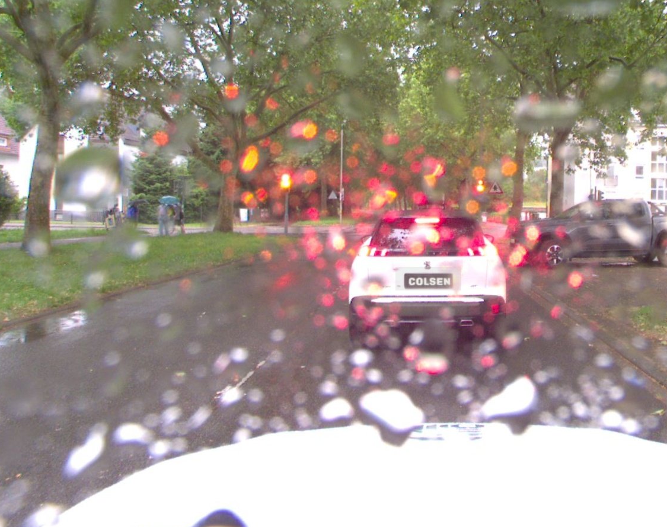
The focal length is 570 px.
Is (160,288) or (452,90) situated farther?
(452,90)

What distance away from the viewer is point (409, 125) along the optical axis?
145 ft

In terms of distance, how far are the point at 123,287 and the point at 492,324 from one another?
7.88 meters

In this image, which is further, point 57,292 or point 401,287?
point 57,292

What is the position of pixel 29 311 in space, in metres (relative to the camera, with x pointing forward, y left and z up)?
(9.20, 4.18, -0.62)

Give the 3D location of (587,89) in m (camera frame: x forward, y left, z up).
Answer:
(16.40, -7.94, 5.31)

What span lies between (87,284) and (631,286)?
10201 millimetres

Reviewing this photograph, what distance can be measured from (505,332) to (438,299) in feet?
2.61

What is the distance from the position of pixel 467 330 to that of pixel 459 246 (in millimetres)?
871

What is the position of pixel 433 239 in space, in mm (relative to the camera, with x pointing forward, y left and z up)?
(6037, -1109, 249)

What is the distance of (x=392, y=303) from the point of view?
609 centimetres

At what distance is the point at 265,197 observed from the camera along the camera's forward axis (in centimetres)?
6891

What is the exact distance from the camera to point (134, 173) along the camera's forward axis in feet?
169

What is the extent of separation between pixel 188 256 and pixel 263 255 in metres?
4.08

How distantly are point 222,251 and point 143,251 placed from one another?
220cm

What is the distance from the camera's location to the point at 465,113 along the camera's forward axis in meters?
34.1

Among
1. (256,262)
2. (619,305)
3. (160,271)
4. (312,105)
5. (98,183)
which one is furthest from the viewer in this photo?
(98,183)

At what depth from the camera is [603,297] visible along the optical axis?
30.4 feet

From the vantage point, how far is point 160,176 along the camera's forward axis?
52428mm

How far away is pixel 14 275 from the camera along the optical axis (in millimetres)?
12306

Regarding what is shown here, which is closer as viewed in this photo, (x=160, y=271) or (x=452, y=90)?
(x=160, y=271)

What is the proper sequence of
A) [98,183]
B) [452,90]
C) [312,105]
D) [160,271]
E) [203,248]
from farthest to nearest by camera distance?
[98,183] → [312,105] → [452,90] → [203,248] → [160,271]

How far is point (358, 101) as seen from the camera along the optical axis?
29836mm
